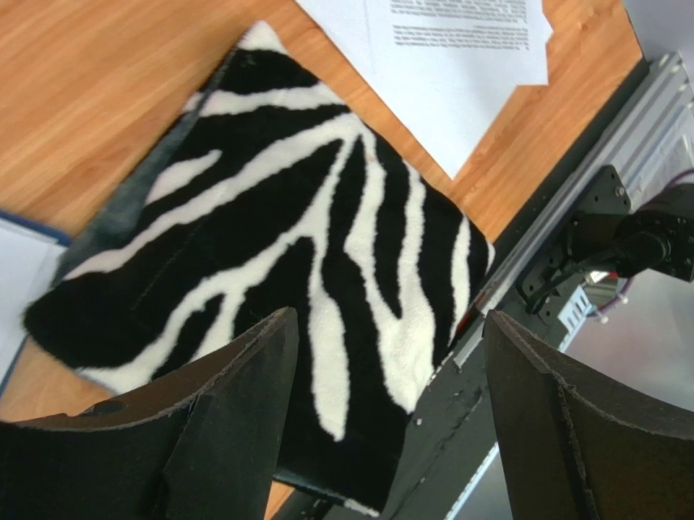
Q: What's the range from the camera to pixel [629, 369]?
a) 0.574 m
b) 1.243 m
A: a
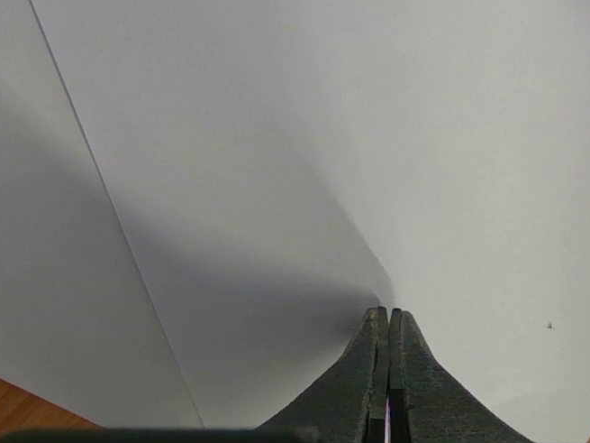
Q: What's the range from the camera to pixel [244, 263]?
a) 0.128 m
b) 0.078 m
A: a
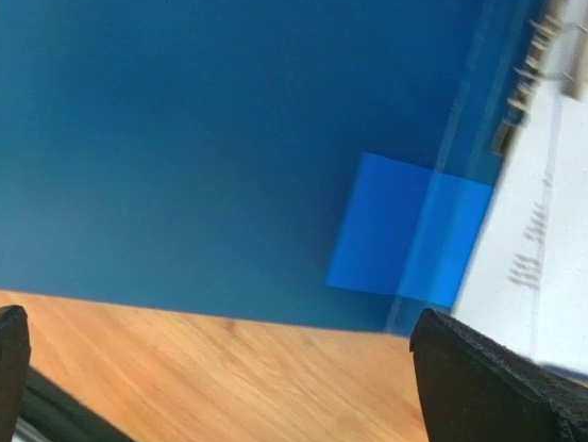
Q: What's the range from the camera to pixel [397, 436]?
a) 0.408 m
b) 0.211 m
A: a
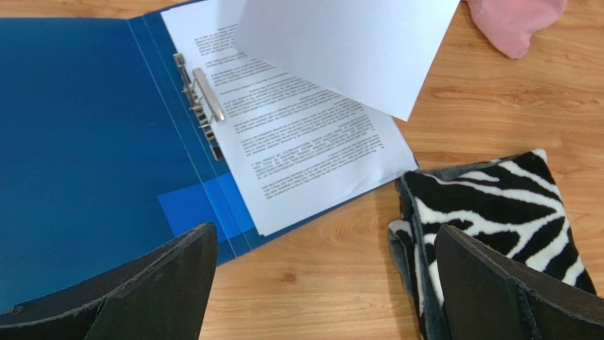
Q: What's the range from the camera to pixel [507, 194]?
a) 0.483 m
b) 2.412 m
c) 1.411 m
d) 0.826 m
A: a
